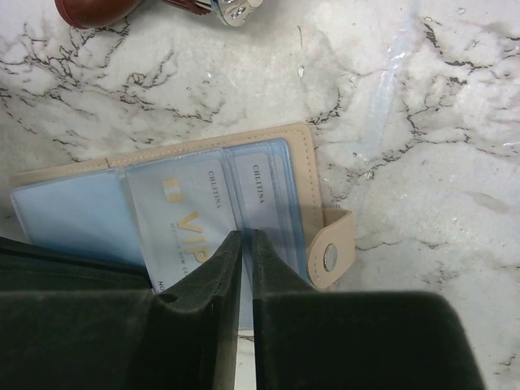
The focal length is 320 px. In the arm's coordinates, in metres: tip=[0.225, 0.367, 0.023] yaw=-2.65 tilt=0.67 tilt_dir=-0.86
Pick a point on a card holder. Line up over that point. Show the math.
Card holder: pixel (314, 175)
Going straight down, the gripper lands at: (254, 230)
Gap right in the picture ≈ 0.029 m
Gap up in the picture ≈ 0.029 m
Picture right, in the arm's axes = (cos(yaw), sin(yaw)) = (cos(-2.65), sin(-2.65)) = (-0.882, -0.472)
Picture up, in the arm's axes = (-sin(yaw), cos(yaw)) = (0.472, -0.882)
Move = gap right · picture right + gap up · picture up = 0.029 · (-0.882, -0.472) + 0.029 · (0.472, -0.882) = (-0.012, -0.039) m
Goal = tip + move = (0.225, 0.367) + (-0.012, -0.039) = (0.213, 0.328) m
Distance to move = √((-0.012)² + (-0.039)²) = 0.041 m
Already lined up (within 0.02 m)? 0.041 ≥ 0.02, so no
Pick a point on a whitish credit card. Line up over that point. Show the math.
Whitish credit card: pixel (174, 215)
Going straight down, the gripper lands at: (254, 230)
Gap right in the picture ≈ -0.037 m
Gap up in the picture ≈ 0.010 m
Picture right, in the arm's axes = (cos(yaw), sin(yaw)) = (cos(-2.65), sin(-2.65)) = (-0.882, -0.472)
Picture up, in the arm's axes = (-sin(yaw), cos(yaw)) = (0.472, -0.882)
Move = gap right · picture right + gap up · picture up = -0.037 · (-0.882, -0.472) + 0.010 · (0.472, -0.882) = (0.037, 0.009) m
Goal = tip + move = (0.225, 0.367) + (0.037, 0.009) = (0.262, 0.376) m
Distance to move = √(0.037² + 0.009²) = 0.038 m
Already lined up (within 0.02 m)? 0.038 ≥ 0.02, so no
